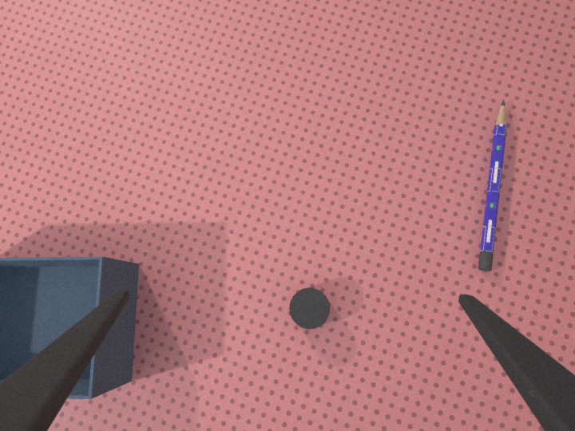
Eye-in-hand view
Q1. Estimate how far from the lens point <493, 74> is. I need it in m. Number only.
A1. 0.383

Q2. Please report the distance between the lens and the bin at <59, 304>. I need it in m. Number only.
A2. 0.368

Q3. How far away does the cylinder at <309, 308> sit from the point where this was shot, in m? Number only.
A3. 0.335

